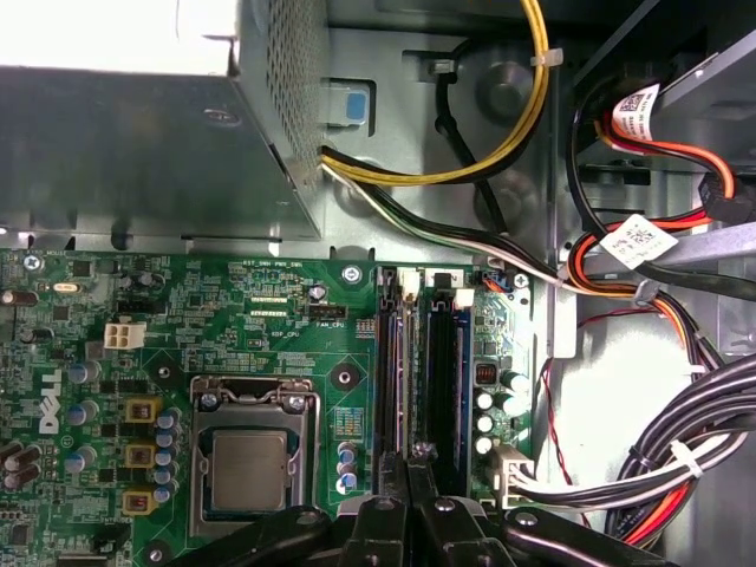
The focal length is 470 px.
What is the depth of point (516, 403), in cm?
19.3
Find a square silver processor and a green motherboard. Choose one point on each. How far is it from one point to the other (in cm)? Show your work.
Square silver processor: at (249, 467), depth ≈ 18.9 cm
Green motherboard: at (297, 307), depth ≈ 19.8 cm
Gap across the image ≈ 6.7 cm
Depth gap = 19.8 − 18.9 = 0.9 cm
Distance = √(gap across the image² + depth gap²) = √(6.7² + 0.9²) = 6.8 cm
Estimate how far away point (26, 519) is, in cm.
19.0
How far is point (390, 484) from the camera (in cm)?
12.2
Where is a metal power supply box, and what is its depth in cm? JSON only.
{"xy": [131, 118], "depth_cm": 7.3}
